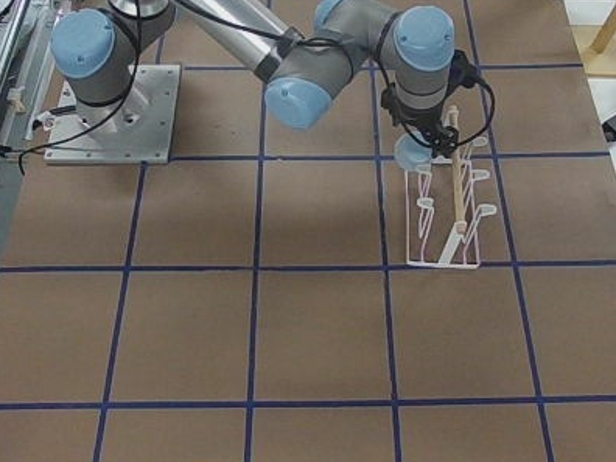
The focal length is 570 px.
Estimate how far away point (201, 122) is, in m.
1.226
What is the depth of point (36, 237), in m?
1.090
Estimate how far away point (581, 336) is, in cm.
99.3
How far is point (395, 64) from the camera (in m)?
0.769
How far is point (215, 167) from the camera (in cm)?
117.3
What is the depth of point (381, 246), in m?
1.082
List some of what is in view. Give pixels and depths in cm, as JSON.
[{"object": "wooden mug tree stand", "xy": [612, 47], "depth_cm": 140.1}]
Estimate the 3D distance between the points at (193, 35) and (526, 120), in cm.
77.6
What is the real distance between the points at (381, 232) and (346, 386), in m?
0.292
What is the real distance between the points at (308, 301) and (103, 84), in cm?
55.5
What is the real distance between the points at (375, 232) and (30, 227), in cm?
66.3
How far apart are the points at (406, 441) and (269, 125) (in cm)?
66.3
